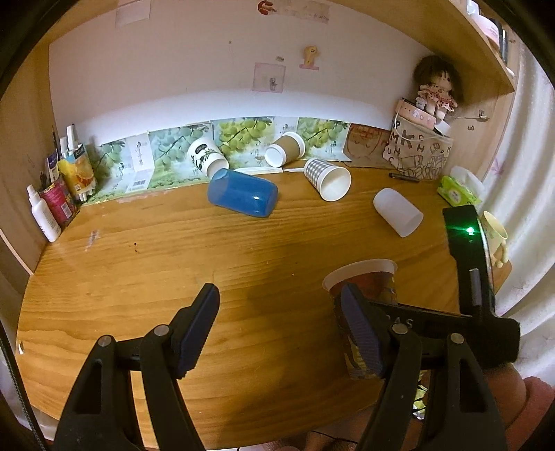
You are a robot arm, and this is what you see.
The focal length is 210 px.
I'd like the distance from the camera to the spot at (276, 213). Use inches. 14.2
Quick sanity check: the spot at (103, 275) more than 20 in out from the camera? no
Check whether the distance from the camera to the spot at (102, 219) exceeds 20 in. no
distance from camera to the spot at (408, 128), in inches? 18.3
